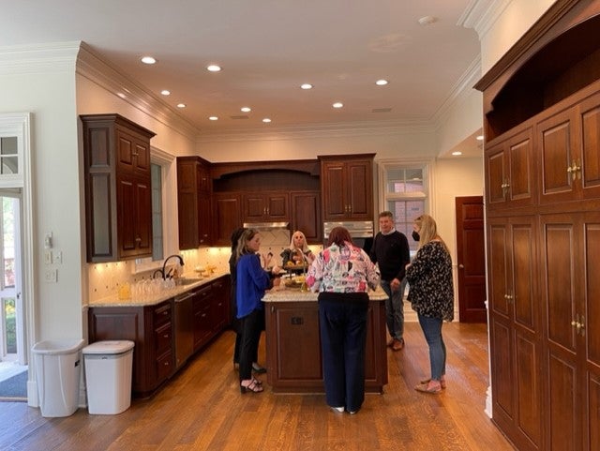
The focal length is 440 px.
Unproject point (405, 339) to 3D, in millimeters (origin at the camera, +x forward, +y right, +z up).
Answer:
(5863, 1406, -1525)

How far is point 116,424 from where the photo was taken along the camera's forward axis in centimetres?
350

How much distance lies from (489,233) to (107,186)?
10.7ft

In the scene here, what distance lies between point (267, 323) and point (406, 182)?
4.08 metres

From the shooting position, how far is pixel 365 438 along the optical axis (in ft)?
10.4

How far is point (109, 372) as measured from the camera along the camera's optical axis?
12.0ft

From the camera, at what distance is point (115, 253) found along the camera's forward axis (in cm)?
397

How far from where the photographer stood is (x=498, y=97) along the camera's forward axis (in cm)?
311

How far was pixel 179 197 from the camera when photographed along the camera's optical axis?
6398 mm

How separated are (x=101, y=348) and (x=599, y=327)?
11.6 feet

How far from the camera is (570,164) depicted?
2221 mm

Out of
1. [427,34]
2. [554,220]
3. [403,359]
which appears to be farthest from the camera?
[403,359]

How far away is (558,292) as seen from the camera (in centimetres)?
235

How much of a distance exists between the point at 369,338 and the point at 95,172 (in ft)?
9.46

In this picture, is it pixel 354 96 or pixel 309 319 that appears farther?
pixel 354 96

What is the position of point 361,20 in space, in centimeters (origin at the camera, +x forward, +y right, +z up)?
(355, 50, 166)

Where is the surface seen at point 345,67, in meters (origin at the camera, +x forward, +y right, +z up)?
(4.56, 0.47, 1.64)

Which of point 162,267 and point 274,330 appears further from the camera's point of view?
point 162,267

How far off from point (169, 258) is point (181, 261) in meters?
0.15

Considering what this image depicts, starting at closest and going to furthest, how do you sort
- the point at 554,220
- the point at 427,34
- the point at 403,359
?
the point at 554,220 → the point at 427,34 → the point at 403,359

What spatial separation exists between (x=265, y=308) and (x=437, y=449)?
1.77 meters

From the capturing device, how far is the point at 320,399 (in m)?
3.88
